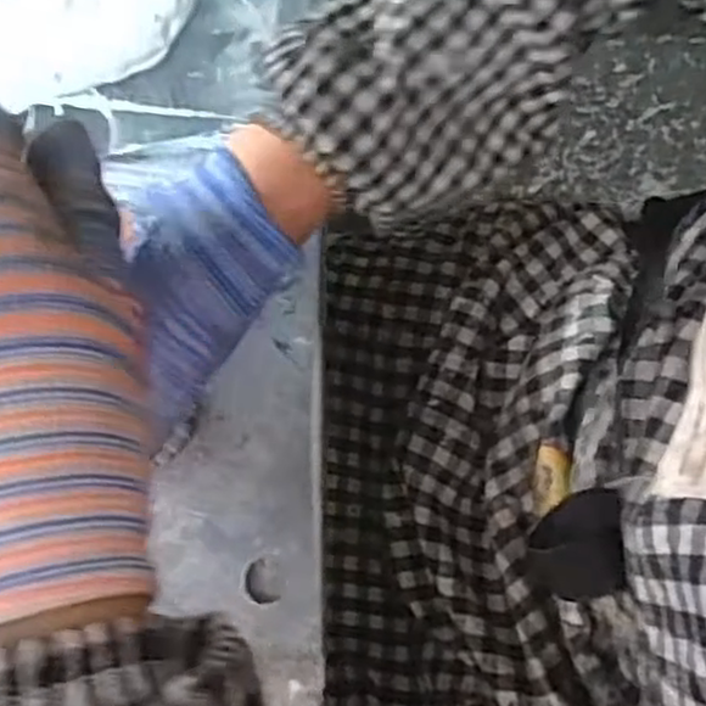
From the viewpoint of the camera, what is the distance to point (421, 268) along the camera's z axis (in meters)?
0.527

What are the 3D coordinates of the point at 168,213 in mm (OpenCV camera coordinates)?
(-68, -52, 315)

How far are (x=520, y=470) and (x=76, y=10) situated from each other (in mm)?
339

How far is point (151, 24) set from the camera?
17.64 inches

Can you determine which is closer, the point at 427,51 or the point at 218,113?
the point at 427,51

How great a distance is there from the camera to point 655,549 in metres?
0.279

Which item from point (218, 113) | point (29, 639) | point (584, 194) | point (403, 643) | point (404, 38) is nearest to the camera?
point (29, 639)

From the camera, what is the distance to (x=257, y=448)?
0.394 m

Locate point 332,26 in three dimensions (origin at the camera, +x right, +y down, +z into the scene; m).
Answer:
(-0.008, -0.123, 0.320)

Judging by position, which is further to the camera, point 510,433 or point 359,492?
point 359,492

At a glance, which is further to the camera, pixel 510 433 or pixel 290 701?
pixel 510 433

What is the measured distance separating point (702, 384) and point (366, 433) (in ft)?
0.901

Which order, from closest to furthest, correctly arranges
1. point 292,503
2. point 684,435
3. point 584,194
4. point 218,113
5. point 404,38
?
point 684,435 < point 404,38 < point 292,503 < point 218,113 < point 584,194

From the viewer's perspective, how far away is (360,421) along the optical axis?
53.2 centimetres

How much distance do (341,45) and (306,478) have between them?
186 millimetres

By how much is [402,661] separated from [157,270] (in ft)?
1.009

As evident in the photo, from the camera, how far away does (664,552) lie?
0.896 feet

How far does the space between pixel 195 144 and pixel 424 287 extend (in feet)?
0.538

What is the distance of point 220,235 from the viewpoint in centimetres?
31.5

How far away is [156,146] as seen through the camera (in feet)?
1.418

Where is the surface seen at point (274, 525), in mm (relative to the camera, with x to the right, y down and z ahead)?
(-35, 74, 386)

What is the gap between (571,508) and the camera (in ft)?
1.306
